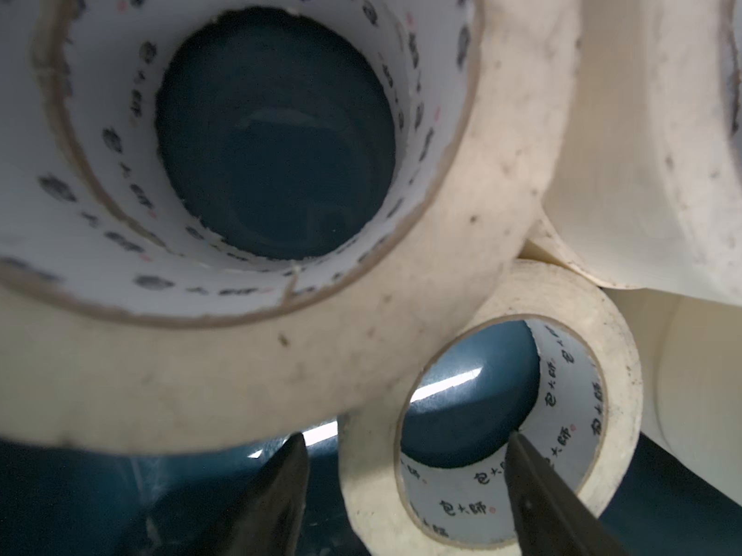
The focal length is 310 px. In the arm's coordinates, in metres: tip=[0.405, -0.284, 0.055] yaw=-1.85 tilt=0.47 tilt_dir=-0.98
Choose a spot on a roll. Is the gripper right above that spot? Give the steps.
Roll: pixel (418, 508)
Spot straight below the gripper: (403, 450)
Gap right in the image ≈ 0.008 m
Gap up in the image ≈ -0.027 m
Image right, in the arm's axes = (cos(yaw), sin(yaw)) = (cos(-1.85), sin(-1.85)) = (-0.276, -0.961)
Image up, in the arm's axes = (-sin(yaw), cos(yaw)) = (0.961, -0.276)
Move = gap right × image right + gap up × image up = 0.008 × (-0.276, -0.961) + (-0.027) × (0.961, -0.276) = (-0.028, 0.000) m
Goal = tip + move = (0.405, -0.284) + (-0.028, 0.000) = (0.377, -0.284) m
Length of the move = √((-0.028)² + 0.000²) = 0.028 m
Lined up (within 0.02 m)? 0.028 ≥ 0.02, so no
